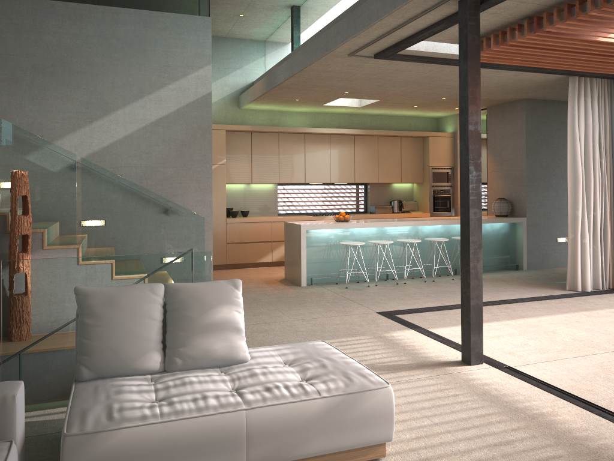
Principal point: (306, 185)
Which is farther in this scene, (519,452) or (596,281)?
(596,281)

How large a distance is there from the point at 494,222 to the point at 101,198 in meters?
6.29

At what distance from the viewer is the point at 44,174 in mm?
5358

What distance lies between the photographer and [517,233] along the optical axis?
30.3 ft

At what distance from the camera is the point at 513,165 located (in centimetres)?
941

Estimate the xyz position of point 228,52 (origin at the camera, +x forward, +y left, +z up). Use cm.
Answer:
(1006, 149, 253)

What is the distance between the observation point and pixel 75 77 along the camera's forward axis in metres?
6.68

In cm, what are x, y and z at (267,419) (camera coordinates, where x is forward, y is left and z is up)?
(251, 19, -110)

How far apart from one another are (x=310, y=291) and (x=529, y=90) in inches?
184

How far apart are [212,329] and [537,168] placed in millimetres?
7738

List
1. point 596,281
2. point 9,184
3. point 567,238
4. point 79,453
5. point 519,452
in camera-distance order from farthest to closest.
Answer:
point 567,238 > point 596,281 > point 9,184 > point 519,452 > point 79,453

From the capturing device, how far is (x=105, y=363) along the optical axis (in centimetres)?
286

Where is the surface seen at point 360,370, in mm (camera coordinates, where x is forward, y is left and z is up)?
(2942, -295, -1024)

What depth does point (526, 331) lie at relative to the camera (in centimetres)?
529

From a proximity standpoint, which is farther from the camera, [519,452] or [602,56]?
[602,56]

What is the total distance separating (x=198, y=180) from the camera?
23.6 ft

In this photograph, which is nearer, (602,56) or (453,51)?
(602,56)

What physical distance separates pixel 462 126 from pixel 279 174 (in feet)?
19.5

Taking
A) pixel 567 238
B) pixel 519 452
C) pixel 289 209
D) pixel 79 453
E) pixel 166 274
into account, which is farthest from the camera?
pixel 289 209

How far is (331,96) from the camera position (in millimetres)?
8836

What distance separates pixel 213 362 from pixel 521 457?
1.74 metres

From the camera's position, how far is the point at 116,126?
685 cm

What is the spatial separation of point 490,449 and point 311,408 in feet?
3.51
